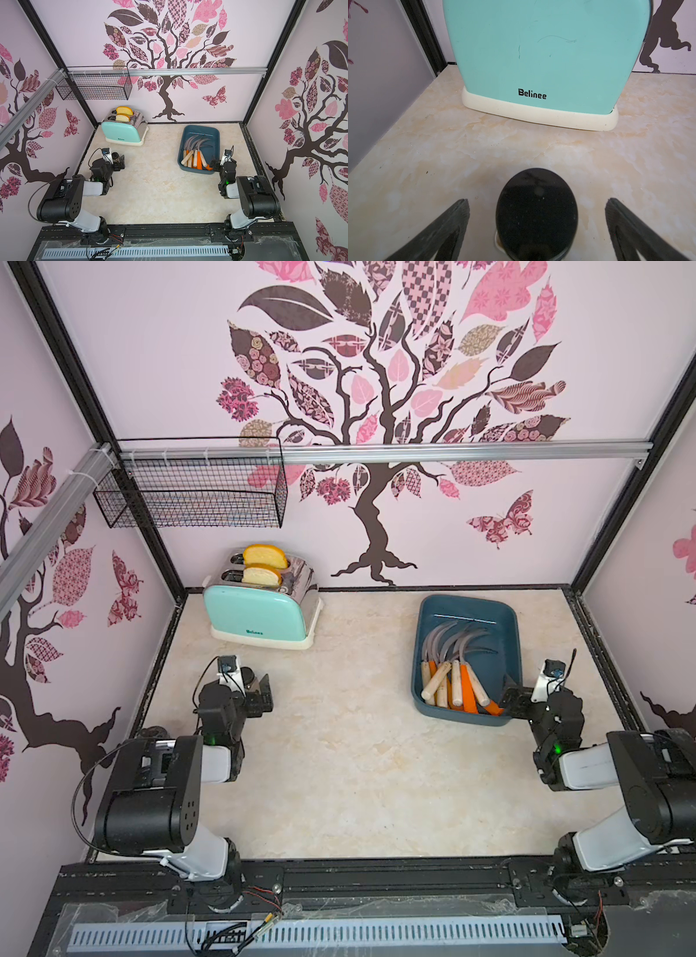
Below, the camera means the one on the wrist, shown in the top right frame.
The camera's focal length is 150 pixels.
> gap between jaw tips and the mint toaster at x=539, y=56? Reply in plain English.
approx 15.0cm
